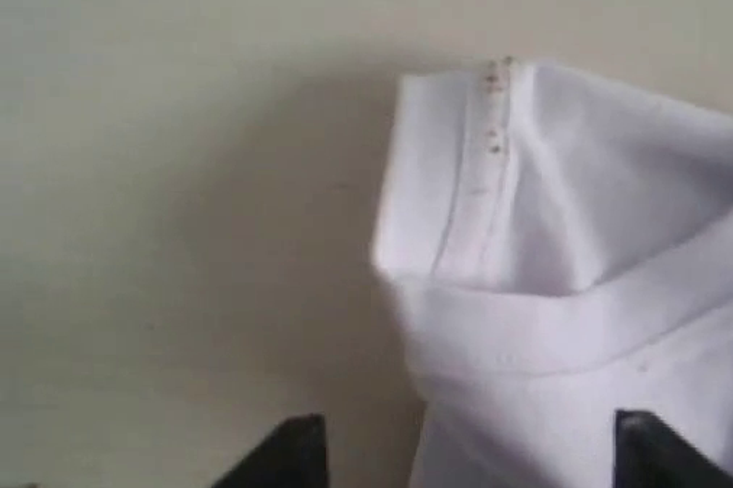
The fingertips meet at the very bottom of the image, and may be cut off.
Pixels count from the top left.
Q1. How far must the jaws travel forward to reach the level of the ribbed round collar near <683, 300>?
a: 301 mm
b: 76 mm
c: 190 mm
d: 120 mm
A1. b

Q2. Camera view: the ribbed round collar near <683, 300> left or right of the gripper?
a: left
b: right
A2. b

